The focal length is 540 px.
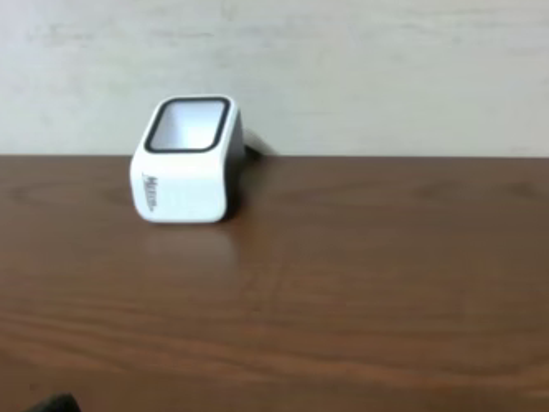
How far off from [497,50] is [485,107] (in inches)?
2.38

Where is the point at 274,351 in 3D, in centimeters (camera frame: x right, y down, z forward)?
(0.1, 9.5, 34.7)

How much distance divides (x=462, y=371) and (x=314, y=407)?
0.306 ft

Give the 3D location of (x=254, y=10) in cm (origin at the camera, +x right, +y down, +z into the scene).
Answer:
(-1.8, -20.1, 57.0)

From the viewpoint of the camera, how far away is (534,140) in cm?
56.1

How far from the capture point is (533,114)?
0.55 metres

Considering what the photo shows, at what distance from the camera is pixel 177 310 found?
1.315 feet

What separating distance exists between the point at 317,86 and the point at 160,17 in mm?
180

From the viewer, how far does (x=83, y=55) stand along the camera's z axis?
0.64 metres

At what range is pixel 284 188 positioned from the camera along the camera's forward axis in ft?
1.85

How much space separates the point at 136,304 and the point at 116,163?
0.970 feet

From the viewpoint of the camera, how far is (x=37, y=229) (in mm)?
537

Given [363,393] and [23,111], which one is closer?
[363,393]

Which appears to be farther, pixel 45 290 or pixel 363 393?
pixel 45 290

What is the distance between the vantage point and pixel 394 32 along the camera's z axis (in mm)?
545

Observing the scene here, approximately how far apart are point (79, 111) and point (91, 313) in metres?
0.34

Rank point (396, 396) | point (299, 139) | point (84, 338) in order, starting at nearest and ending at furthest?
point (396, 396)
point (84, 338)
point (299, 139)

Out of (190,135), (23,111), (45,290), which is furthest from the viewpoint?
(23,111)

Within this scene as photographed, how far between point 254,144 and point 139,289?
265mm

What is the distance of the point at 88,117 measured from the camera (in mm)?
677

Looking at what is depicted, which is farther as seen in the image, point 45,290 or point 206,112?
point 206,112

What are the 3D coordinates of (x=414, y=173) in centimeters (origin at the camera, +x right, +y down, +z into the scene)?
(15.0, -3.4, 56.0)

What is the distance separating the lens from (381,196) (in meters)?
0.52
